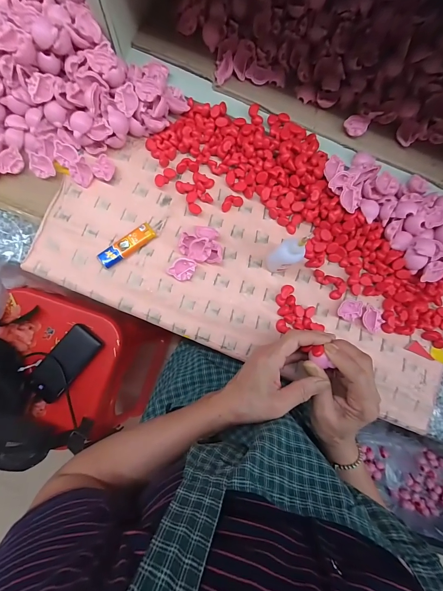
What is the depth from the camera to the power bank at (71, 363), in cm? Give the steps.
Edge pixels: (92, 331), (36, 396)
Actual size parallel to the image plane ≈ 17.3 cm
Size in the image = sqrt((92 - 36)^2 + (396 - 331)^2) = 86 px
Focal length ≈ 280 px
Distance from the camera = focal length * actual size / size in the image = 280 * 17.3 / 86 = 56.3 cm
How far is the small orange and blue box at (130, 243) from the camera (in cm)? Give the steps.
Edge pixels: (100, 264), (153, 229)
Actual size parallel to the image plane ≈ 8.4 cm
Size in the image = sqrt((153 - 100)^2 + (264 - 229)^2) = 64 px
Distance from the camera = focal length * actual size / size in the image = 280 * 8.4 / 64 = 36.8 cm
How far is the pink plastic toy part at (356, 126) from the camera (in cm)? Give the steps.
Edge pixels: (342, 125), (369, 125)
Actual size parallel to the image plane ≈ 3.8 cm
Size in the image = 369 - 342 = 27 px
Distance from the camera = focal length * actual size / size in the image = 280 * 3.8 / 27 = 39.4 cm
